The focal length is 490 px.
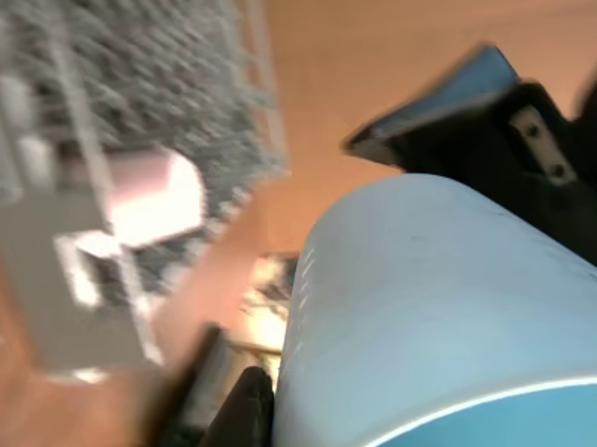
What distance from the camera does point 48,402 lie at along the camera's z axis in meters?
0.39

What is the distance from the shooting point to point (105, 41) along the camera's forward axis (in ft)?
1.53

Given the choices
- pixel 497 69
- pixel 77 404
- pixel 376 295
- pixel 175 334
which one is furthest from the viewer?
pixel 175 334

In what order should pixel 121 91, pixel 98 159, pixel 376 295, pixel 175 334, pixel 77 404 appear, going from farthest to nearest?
pixel 175 334
pixel 121 91
pixel 77 404
pixel 98 159
pixel 376 295

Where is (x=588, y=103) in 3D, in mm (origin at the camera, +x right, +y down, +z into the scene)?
(109, -45, 187)

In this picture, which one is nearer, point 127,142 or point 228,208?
point 127,142

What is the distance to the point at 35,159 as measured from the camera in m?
0.31

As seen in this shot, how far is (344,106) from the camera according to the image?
88.4 cm

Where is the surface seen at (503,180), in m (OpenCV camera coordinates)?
(0.088, -0.019, 0.215)

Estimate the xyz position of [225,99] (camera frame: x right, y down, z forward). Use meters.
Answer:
(-0.110, -0.184, 0.717)

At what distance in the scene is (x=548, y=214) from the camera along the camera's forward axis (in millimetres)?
201

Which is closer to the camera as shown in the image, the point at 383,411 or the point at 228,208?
the point at 383,411

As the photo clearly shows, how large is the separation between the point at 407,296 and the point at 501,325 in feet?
0.05

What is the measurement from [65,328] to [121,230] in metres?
0.09

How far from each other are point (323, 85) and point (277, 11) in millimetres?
151

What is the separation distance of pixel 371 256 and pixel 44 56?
10.89 inches

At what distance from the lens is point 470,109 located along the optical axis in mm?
187

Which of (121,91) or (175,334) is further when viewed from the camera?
(175,334)

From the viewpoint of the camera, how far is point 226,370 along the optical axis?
71.0cm

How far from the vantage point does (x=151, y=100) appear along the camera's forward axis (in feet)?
1.79

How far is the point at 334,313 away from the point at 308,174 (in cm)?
86.2

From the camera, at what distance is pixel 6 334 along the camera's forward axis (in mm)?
347

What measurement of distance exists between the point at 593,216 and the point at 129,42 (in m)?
0.47
